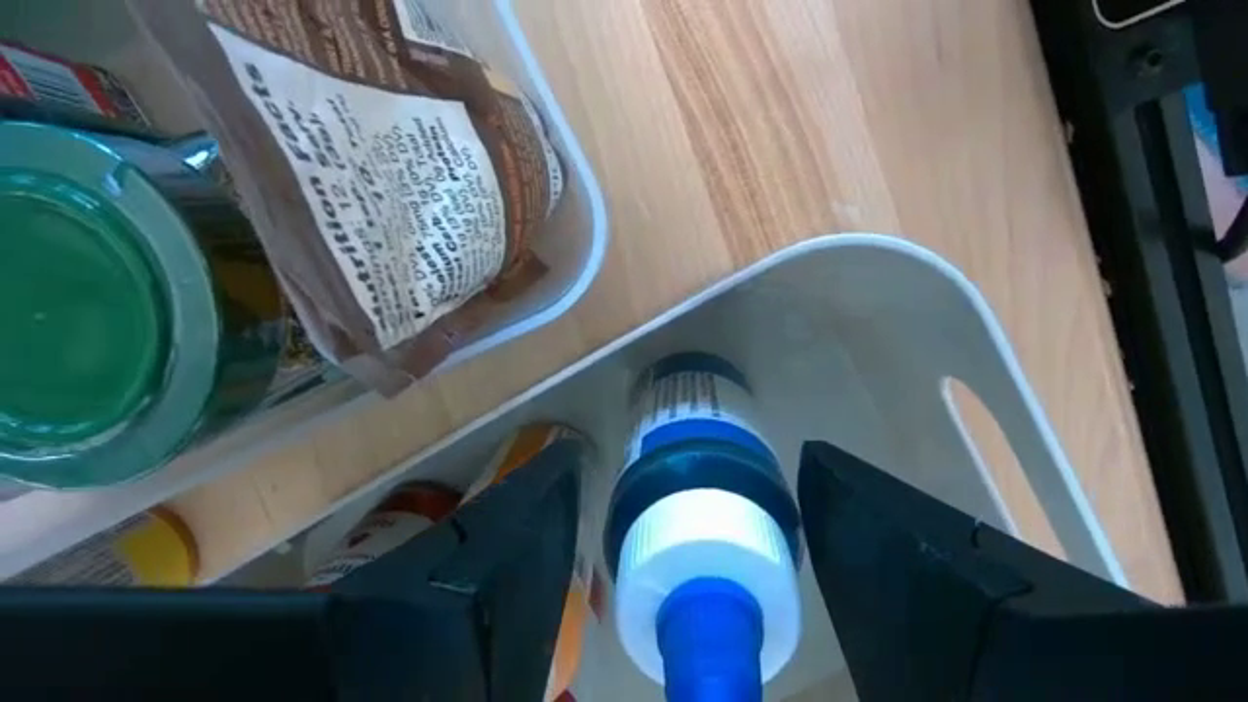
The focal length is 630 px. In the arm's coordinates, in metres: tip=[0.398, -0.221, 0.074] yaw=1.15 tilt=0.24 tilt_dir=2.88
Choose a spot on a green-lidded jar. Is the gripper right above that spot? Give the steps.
Green-lidded jar: pixel (80, 320)
Spot straight below the gripper: (688, 467)
Error right in the image ~ -0.076 m
Error up in the image ~ 0.027 m
Image right, in the arm's axes = (cos(yaw), sin(yaw)) = (cos(1.15), sin(1.15)) = (0.408, 0.913)
Image up, in the arm's axes = (-sin(yaw), cos(yaw)) = (-0.913, 0.408)
Move = error right * image right + error up * image up = -0.076 * (0.408, 0.913) + 0.027 * (-0.913, 0.408) = (-0.056, -0.058) m
Goal = tip + move = (0.398, -0.221) + (-0.056, -0.058) = (0.342, -0.279) m
Distance to move = sqrt((-0.056)**2 + (-0.058)**2) = 0.081 m
Lined up (within 0.02 m)? 0.081 >= 0.02, so no
